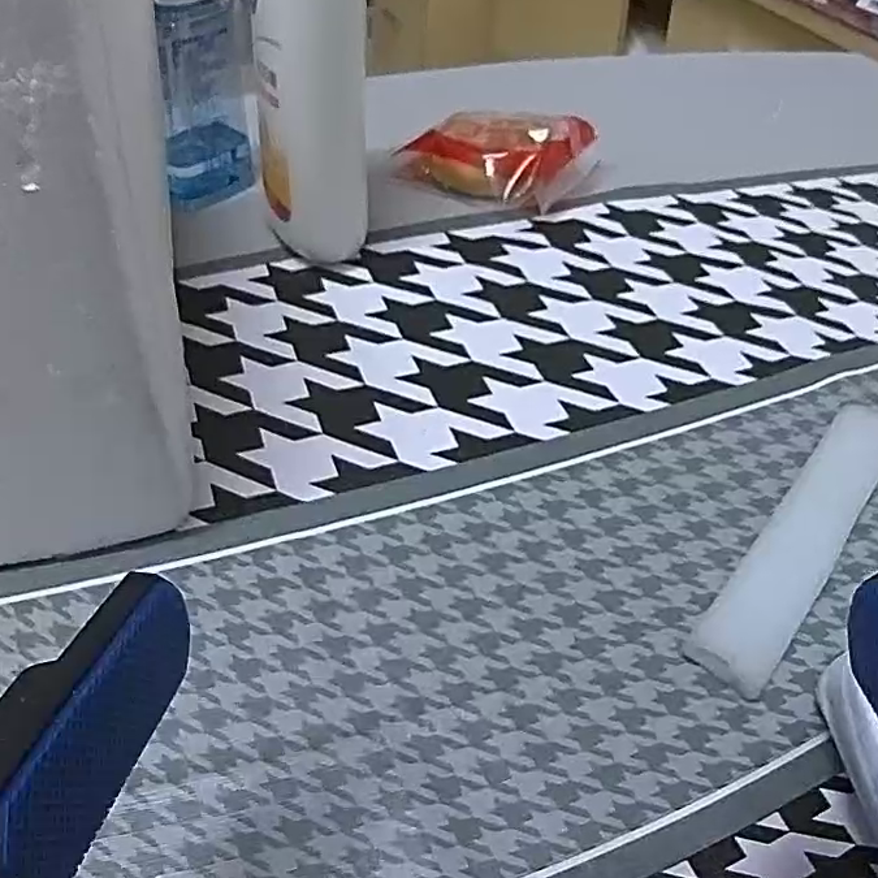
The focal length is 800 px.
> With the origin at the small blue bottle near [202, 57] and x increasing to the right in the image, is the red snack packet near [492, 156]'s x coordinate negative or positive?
Positive.
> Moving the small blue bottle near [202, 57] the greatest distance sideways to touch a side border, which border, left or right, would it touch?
Right.
